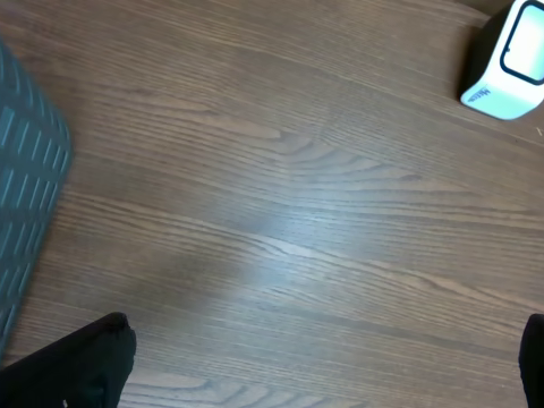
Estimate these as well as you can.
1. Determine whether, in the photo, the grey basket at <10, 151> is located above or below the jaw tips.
above
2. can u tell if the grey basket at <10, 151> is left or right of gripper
left
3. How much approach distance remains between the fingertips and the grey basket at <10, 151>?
about 15.6cm
